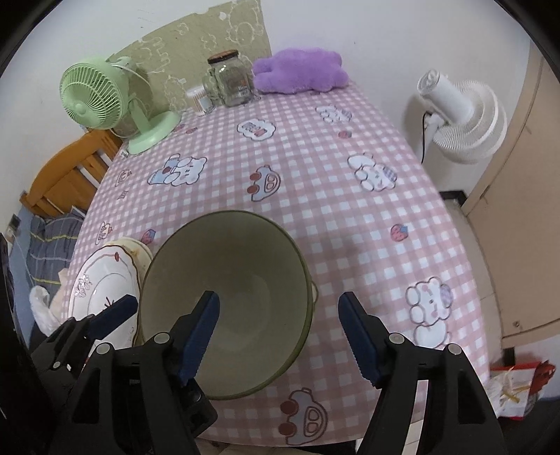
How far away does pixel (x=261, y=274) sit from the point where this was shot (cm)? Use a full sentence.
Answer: Seen from the camera, pixel (x=261, y=274) lies at a depth of 15.0 cm.
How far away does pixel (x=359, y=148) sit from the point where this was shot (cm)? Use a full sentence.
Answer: Seen from the camera, pixel (x=359, y=148) lies at a depth of 30.7 cm.
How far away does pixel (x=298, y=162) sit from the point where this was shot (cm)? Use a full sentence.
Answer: Seen from the camera, pixel (x=298, y=162) lies at a depth of 31.0 cm.
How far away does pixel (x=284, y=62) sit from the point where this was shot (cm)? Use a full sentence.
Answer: Seen from the camera, pixel (x=284, y=62) lies at a depth of 37.7 cm.
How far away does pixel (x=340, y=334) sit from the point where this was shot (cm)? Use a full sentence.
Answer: Seen from the camera, pixel (x=340, y=334) lies at a depth of 19.2 cm.
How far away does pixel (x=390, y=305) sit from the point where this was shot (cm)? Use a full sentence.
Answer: Seen from the camera, pixel (x=390, y=305) lies at a depth of 19.5 cm.
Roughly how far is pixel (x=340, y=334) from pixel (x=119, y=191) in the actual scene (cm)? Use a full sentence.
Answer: The Euclidean distance from pixel (x=340, y=334) to pixel (x=119, y=191) measures 49.0 cm.
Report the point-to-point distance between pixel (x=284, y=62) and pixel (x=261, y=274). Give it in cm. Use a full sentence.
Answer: Measured in 3D, the distance from pixel (x=284, y=62) to pixel (x=261, y=274) is 49.6 cm.
